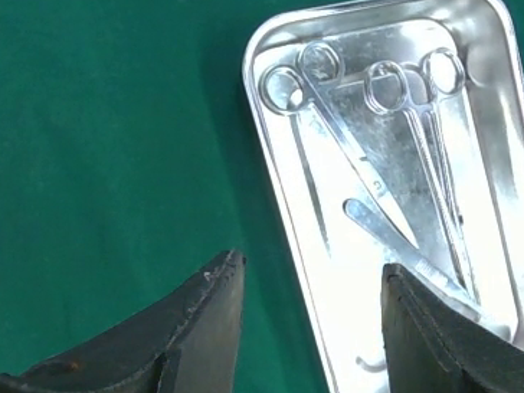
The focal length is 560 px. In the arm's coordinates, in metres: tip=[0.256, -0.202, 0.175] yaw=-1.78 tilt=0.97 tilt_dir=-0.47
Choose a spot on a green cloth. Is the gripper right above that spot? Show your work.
Green cloth: at (59, 9)
Where the gripper would land: (206, 247)
Gap right in the picture ≈ -0.077 m
Gap up in the picture ≈ 0.116 m
Picture right, in the arm's axes = (cos(yaw), sin(yaw)) = (cos(-1.78), sin(-1.78)) = (-0.208, -0.978)
Picture up, in the arm's axes = (-sin(yaw), cos(yaw)) = (0.978, -0.208)
Move = gap right × picture right + gap up × picture up = -0.077 × (-0.208, -0.978) + 0.116 × (0.978, -0.208) = (0.129, 0.051) m
Target = tip + move = (0.256, -0.202) + (0.129, 0.051) = (0.385, -0.151) m
Distance to move = √(0.129² + 0.051²) = 0.139 m
Lined up (within 0.02 m)? 0.139 ≥ 0.02, so no
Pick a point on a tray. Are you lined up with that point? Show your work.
Tray: at (387, 100)
Where the gripper would land: (206, 247)
Gap right in the picture ≈ 0.105 m
Gap up in the picture ≈ 0.090 m
Picture right, in the arm's axes = (cos(yaw), sin(yaw)) = (cos(-1.78), sin(-1.78)) = (-0.208, -0.978)
Picture up, in the arm's axes = (-sin(yaw), cos(yaw)) = (0.978, -0.208)
Move = gap right × picture right + gap up × picture up = 0.105 × (-0.208, -0.978) + 0.090 × (0.978, -0.208) = (0.066, -0.121) m
Target = tip + move = (0.256, -0.202) + (0.066, -0.121) = (0.322, -0.323) m
Distance to move = √(0.066² + (-0.121)²) = 0.138 m
Lined up (within 0.02 m)? 0.138 ≥ 0.02, so no
